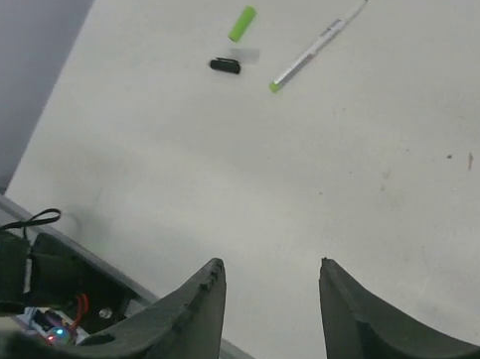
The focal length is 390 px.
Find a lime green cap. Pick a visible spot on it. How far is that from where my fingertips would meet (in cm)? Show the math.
Where the fingertips would meet: pixel (273, 267), depth ≈ 14.9 cm
Lime green cap: pixel (247, 15), depth ≈ 44.9 cm
Ahead = object depth − fingertip depth = 44.9 − 14.9 = 30.0 cm
Right of the fingertips ≈ -3.2 cm
Down from the fingertips ≈ -25.9 cm
Distance = √(ahead² + right² + down²) = √(30.0² + (-3.2)² + (-25.9)²) = 39.8 cm
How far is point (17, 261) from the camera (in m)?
0.39
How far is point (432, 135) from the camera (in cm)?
33.2
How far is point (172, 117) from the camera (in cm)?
47.6
